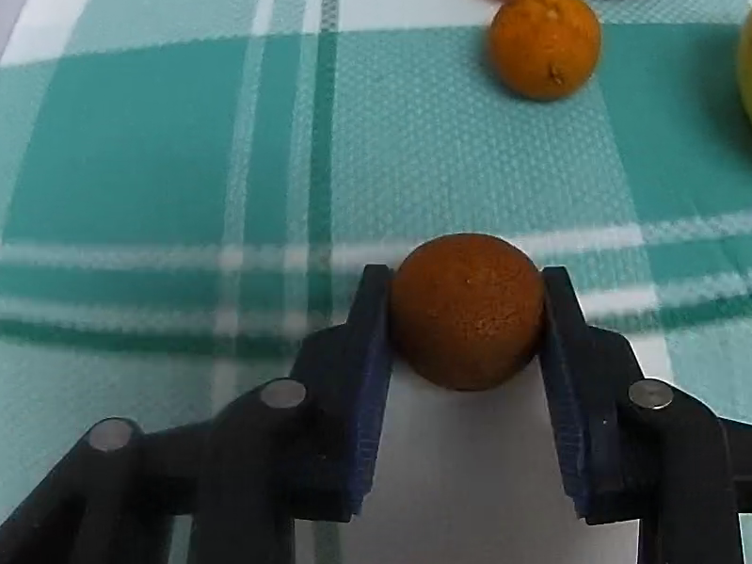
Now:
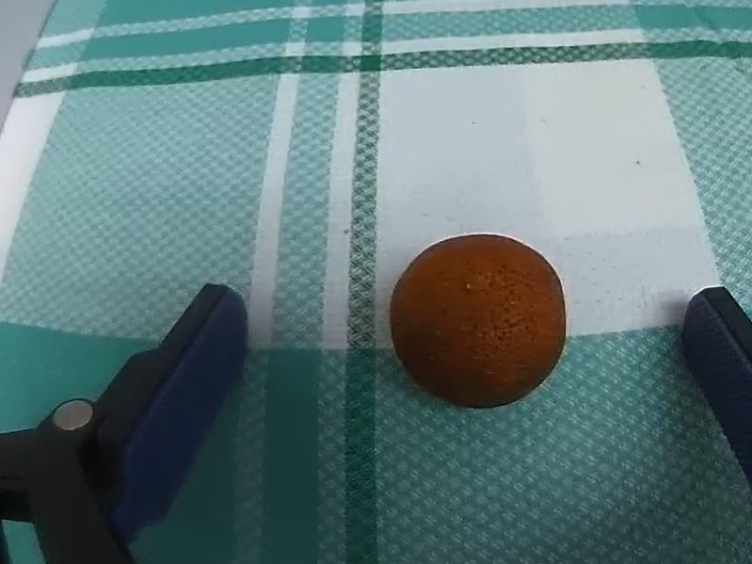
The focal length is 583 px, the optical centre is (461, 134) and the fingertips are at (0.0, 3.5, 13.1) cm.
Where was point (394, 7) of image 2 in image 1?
[345, 256]
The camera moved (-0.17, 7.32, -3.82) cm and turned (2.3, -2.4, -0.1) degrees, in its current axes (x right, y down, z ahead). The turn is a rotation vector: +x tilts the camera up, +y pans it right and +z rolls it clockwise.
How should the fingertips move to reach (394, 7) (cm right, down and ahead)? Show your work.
Match in image 1: (345, 256)
Lens distortion: small
With the camera's turn undone = (345, 256) rotated by (-2.3, 2.4, 0.1) degrees = (369, 279)
Shift in y = 279 − 7 = 272 px
Pixels from centre = 279 − 134 = 145 px
Depth = (focal length × move down − pixels from centre × move ahead) / shift = (583 × 7.32 − 145 × (-3.82)) / 272 = (4267.56 − (-553.9)) / 272 = 4821.46 / 272 = 17.7 cm
Right of the camera = (x − centre x) × depth / focal length = (394 − 461) × 17.7 / 583 = -2.0 cm
Down from the camera = (y − centre y) × depth / focal length = (7 − 134) × 17.7 / 583 = -3.9 cm
Offset = (right, down, depth) − fingertips = (-2.0, -3.9, 17.7) − (0.0, 3.5, 13.1) = (-2.0, -7.4, 4.6) cm
Is that point where the fingertips would close? no
